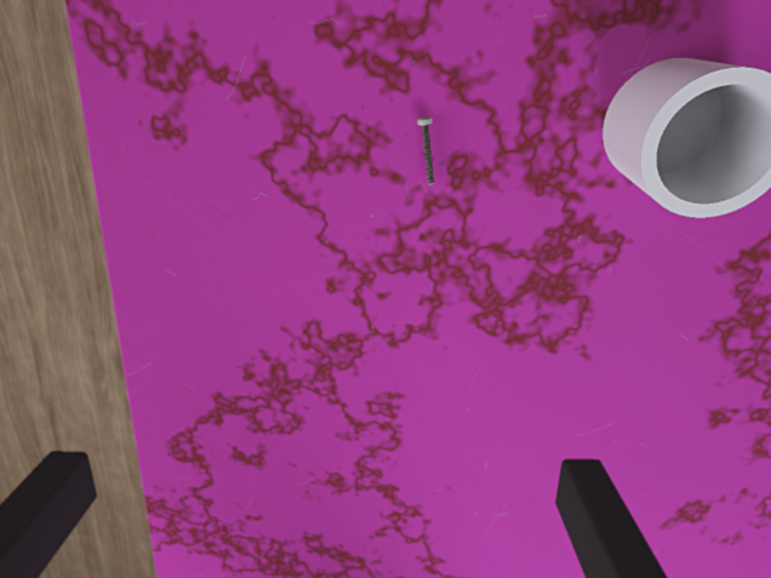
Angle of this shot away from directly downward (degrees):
28 degrees
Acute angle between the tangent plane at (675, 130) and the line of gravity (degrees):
90 degrees
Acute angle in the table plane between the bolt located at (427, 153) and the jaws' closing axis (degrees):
81 degrees
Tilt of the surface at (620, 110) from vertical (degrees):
0 degrees
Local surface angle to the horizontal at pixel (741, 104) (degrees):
90 degrees
